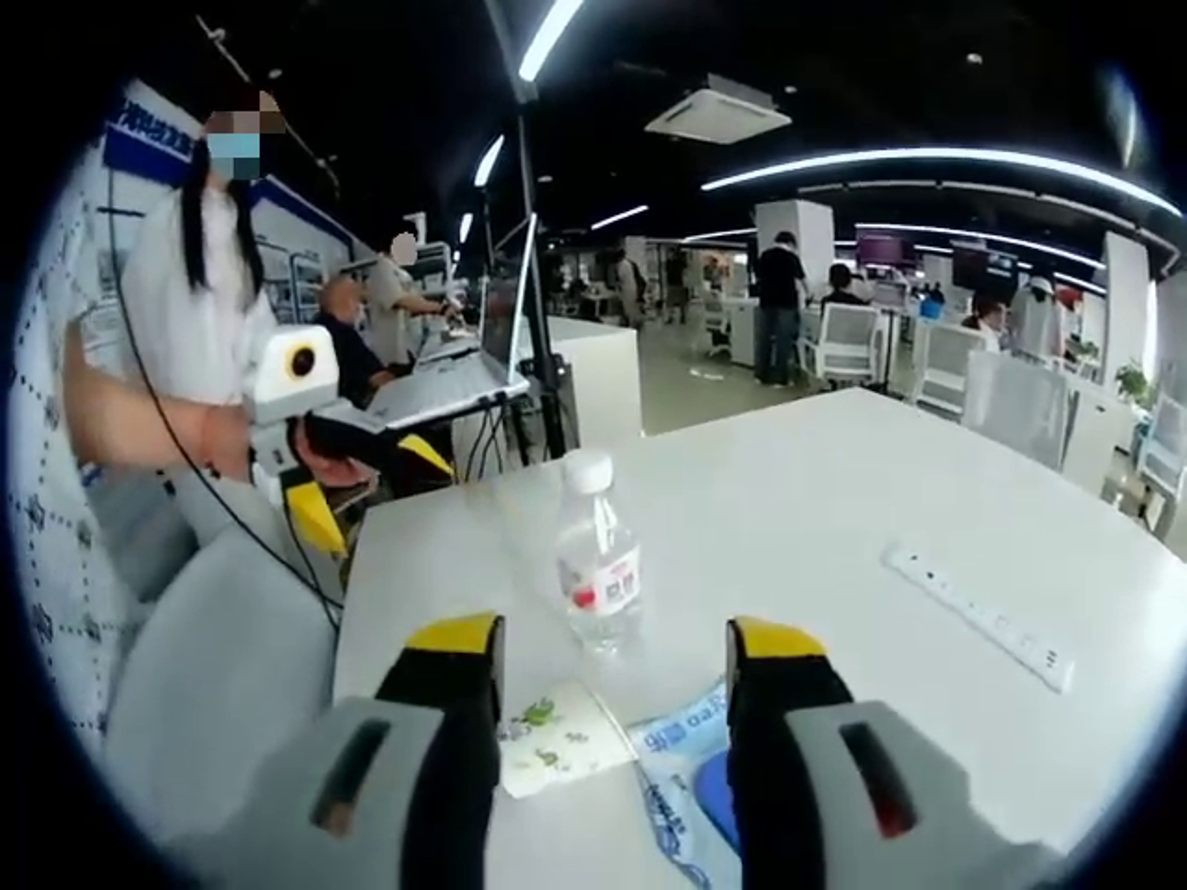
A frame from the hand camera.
### To pass between the white power strip at (924, 579) and the bottle at (596, 542) without going around either, which side of the white power strip at (924, 579) should the fingers skim past, right or left?
left

### If the white power strip at (924, 579) and the bottle at (596, 542) were packed in a box in reverse order from how the photo shows them, which side would the bottle at (596, 542) be on, left or right?
right

